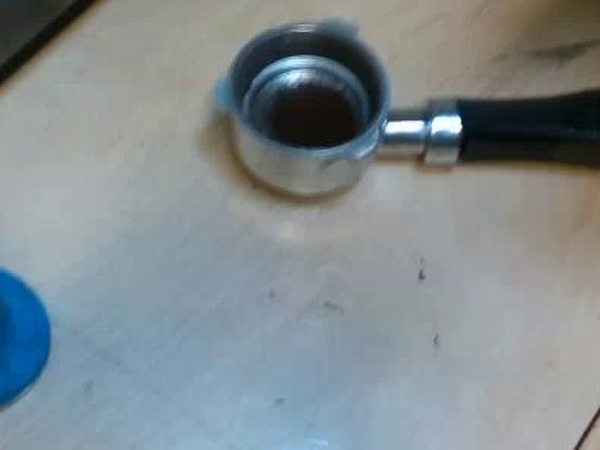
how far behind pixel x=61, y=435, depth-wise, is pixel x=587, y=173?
approximately 7.2 cm

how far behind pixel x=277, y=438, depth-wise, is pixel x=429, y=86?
approximately 7.3 cm

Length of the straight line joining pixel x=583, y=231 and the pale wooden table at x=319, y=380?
approximately 12.6 cm

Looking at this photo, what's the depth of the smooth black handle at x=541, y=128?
approximately 35.9 cm

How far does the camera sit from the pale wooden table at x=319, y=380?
approximately 33.1 cm

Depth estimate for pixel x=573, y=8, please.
approximately 42.2 cm

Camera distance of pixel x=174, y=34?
approximately 38.7 cm

